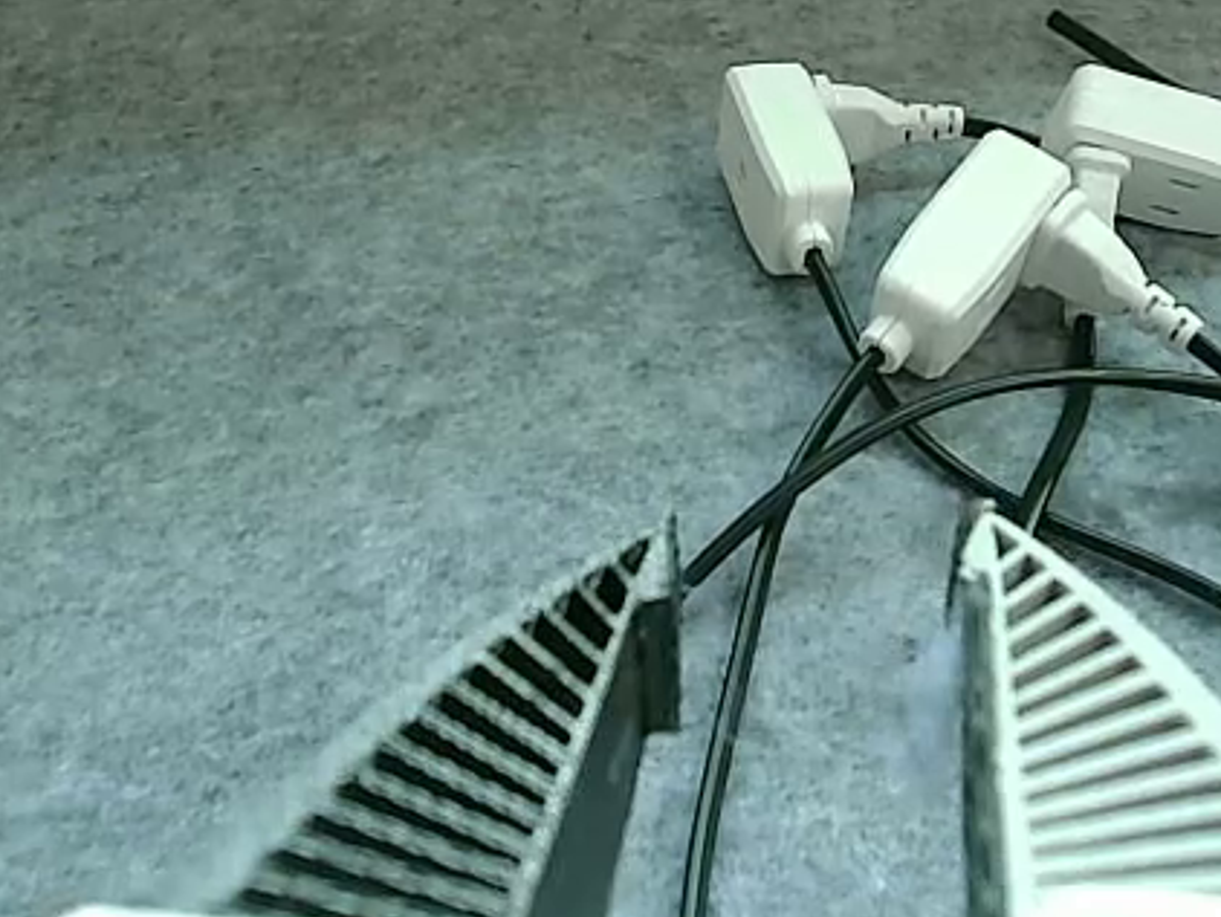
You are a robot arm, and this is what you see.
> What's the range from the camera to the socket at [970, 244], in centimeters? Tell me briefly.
Estimated at 28.1 cm.
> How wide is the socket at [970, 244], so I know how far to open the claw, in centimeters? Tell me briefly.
Looks like 2.7 cm.
